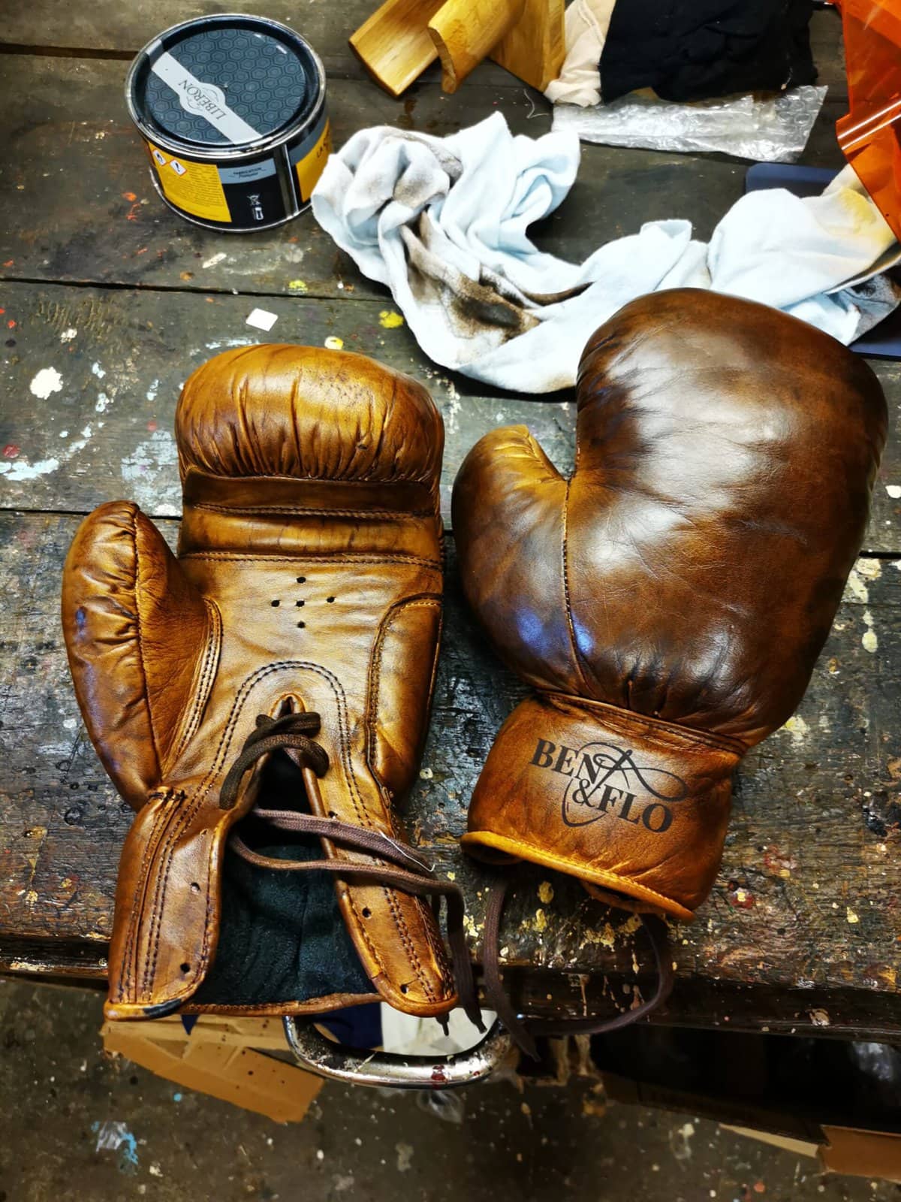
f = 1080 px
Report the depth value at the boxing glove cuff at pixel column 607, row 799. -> Approx. 444 mm.
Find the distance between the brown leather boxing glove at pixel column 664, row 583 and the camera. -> Approx. 441 mm.
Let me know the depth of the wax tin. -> Approx. 610 mm.
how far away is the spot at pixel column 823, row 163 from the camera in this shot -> Approx. 705 mm.
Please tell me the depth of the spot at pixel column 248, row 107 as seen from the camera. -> Approx. 615 mm.
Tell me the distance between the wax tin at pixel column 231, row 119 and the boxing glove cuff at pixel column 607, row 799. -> Approx. 433 mm.
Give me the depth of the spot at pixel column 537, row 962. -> Approx. 514 mm.
